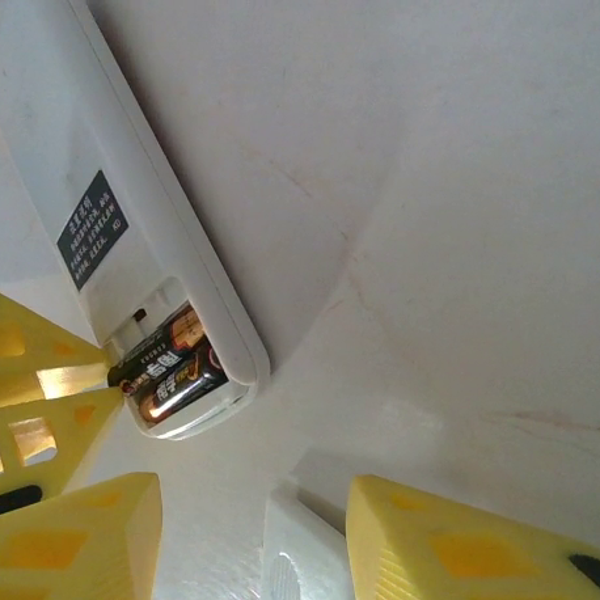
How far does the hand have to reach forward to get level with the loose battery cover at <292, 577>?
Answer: 0.016 metres
